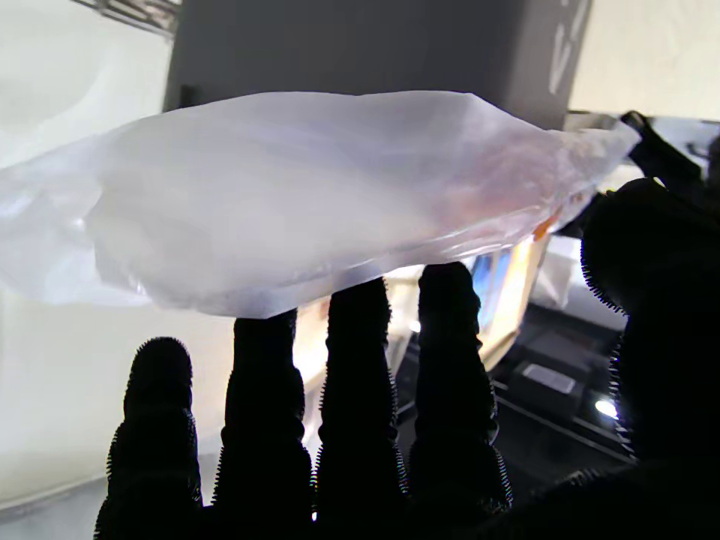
Weighing the spot at pixel 149,319 against the spot at pixel 59,349 for camera distance, the nearer is the spot at pixel 59,349.
The distance between the lens and the spot at pixel 67,77 is 16.7 in.
The range from the camera to the spot at pixel 194,340 is 23.0 in.
The z-distance from the camera to the spot at pixel 5,355 is 15.8 in.
Given the spot at pixel 521,480 and the spot at pixel 51,142, the farther one from the lens is the spot at pixel 521,480.
The spot at pixel 5,355 lies at a distance from the spot at pixel 59,349 of about 1.9 in.
The distance of the spot at pixel 194,340 from the spot at pixel 51,142 is about 11.5 in.
A string stretched from the spot at pixel 149,319 to the spot at pixel 521,480 would measure 137.4 in.
